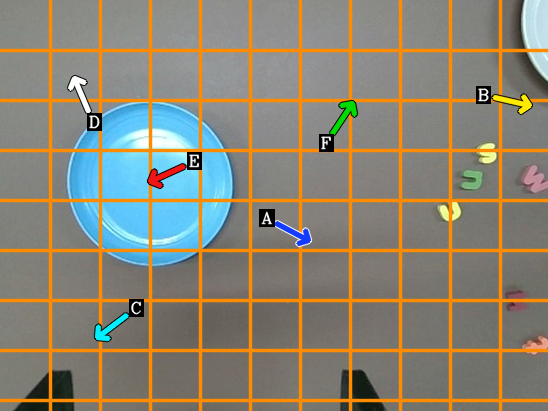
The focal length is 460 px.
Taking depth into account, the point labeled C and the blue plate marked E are twenty-two centimetres apart.
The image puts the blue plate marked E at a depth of fifty-five centimetres.
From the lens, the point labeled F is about fifty-seven centimetres away.
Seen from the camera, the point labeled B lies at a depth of fifty-nine centimetres.
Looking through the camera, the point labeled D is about fifty-three centimetres away.
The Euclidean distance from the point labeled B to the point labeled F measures twenty-two centimetres.
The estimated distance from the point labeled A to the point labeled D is thirty-five centimetres.
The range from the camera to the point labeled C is fifty-eight centimetres.
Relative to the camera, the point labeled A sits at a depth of fifty-eight centimetres.
